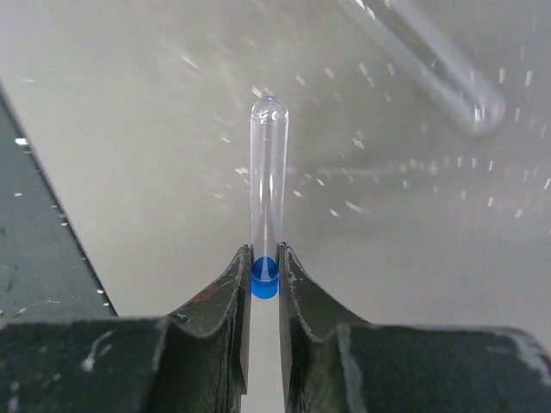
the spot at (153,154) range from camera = 7.3 inches.
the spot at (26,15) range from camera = 6.5 inches.
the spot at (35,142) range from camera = 7.4 inches.
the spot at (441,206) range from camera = 7.1 inches.
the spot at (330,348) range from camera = 1.6 inches.
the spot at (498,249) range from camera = 7.3 inches.
